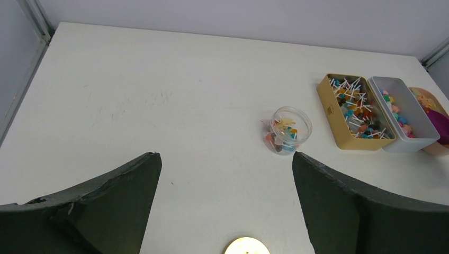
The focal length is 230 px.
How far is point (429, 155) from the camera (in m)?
0.553
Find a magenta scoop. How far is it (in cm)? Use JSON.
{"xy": [438, 119], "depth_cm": 56.5}
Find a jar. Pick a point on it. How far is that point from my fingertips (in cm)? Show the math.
Where the fingertips would meet: at (225, 157), depth ≈ 14.9 cm
Jar: at (289, 133), depth ≈ 45.8 cm
Ahead = object depth − fingertip depth = 45.8 − 14.9 = 30.9 cm
Right of the fingertips ≈ 12.4 cm
Down from the fingertips ≈ -0.9 cm
Total distance = √(ahead² + right² + down²) = √(30.9² + 12.4² + (-0.9)²) = 33.3 cm
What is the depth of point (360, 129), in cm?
55.4
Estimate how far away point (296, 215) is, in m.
0.418
